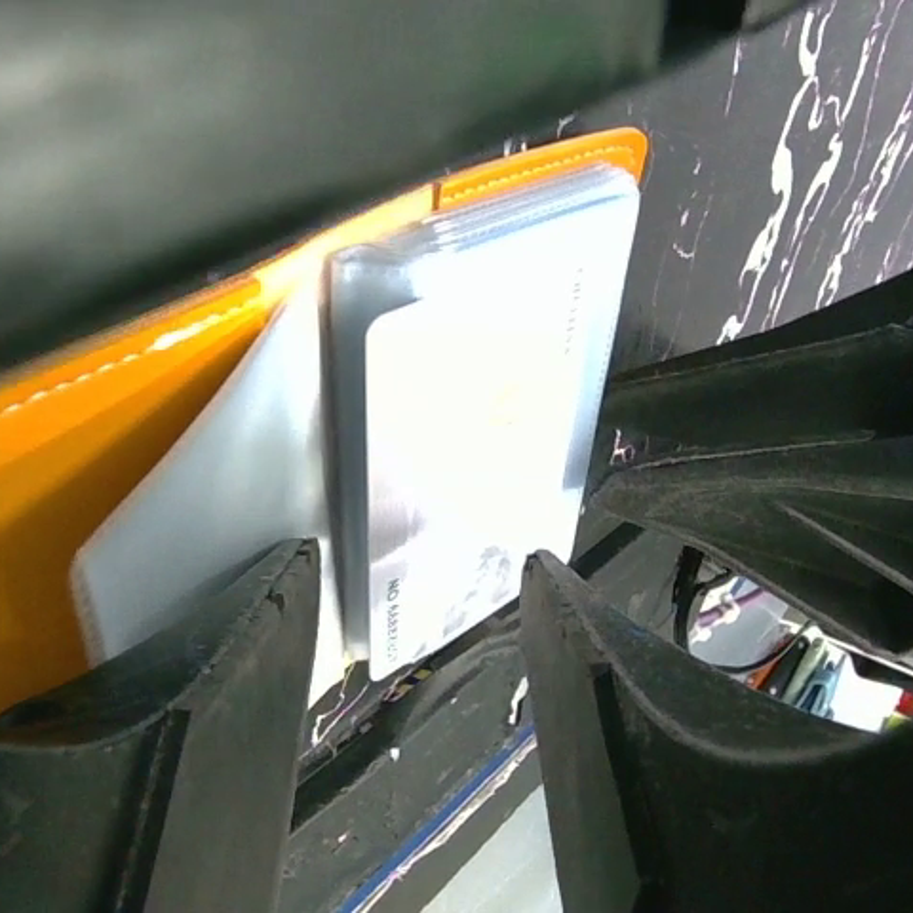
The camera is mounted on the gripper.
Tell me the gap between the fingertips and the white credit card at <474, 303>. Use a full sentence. Measured at the fingertips, my distance to the white credit card at <474, 303> is 4.7 cm.
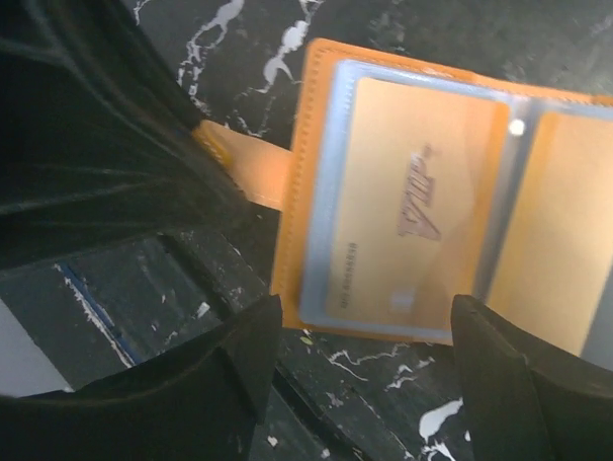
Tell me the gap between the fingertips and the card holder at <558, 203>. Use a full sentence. Measured at the fingertips, my distance to the card holder at <558, 203> is 7.5 cm.
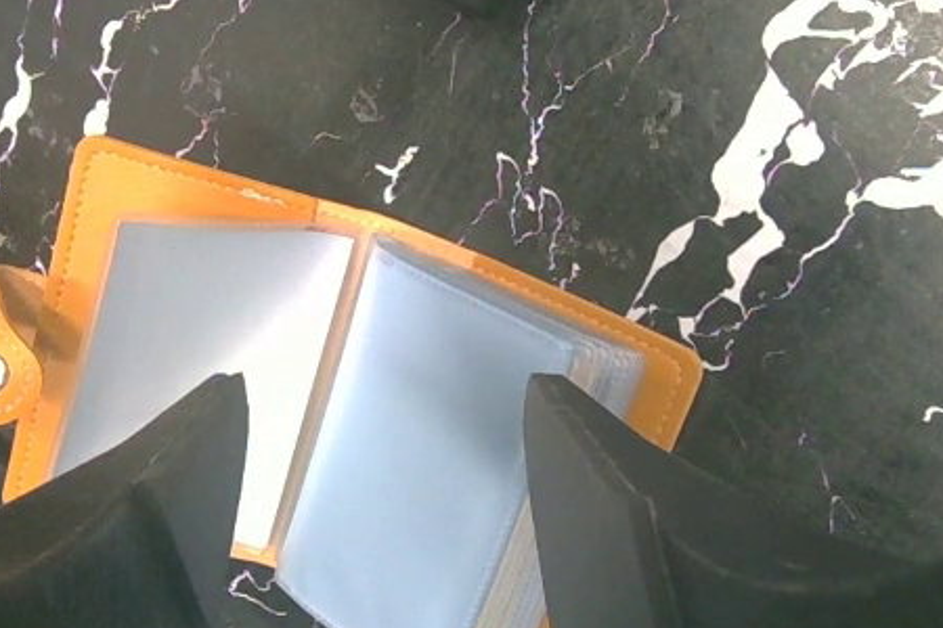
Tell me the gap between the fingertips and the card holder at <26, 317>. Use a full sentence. Measured at the fingertips, my distance to the card holder at <26, 317> is 10.1 cm.
